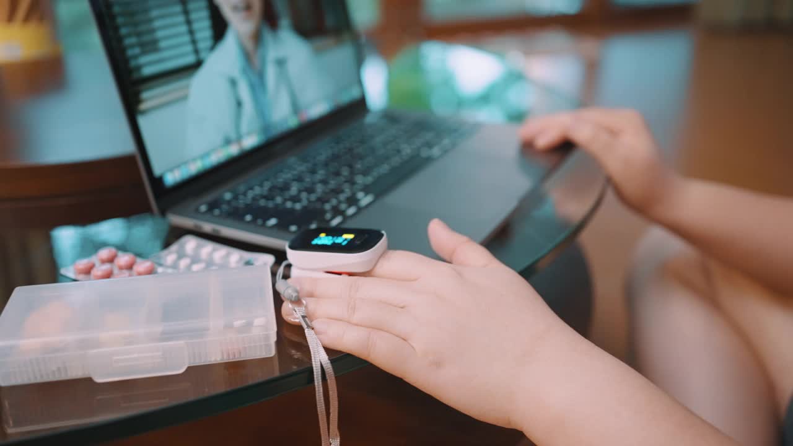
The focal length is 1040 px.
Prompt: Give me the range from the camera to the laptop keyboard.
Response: The laptop keyboard has a depth from the camera of 755 mm.

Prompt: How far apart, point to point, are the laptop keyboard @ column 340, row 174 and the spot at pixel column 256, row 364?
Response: As the crow flies, the laptop keyboard @ column 340, row 174 to the spot at pixel column 256, row 364 is 231 mm.

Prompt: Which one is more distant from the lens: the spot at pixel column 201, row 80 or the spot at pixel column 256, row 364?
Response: Measured from the camera, the farther of the spot at pixel column 201, row 80 and the spot at pixel column 256, row 364 is the spot at pixel column 201, row 80.

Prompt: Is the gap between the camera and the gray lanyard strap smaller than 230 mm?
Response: No

